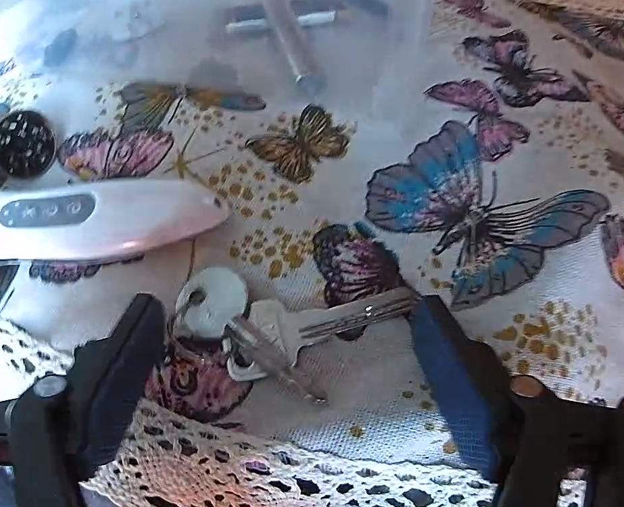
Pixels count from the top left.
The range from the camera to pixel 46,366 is 113 mm.
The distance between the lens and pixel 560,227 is 125 mm.
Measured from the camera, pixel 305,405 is 110 mm away.
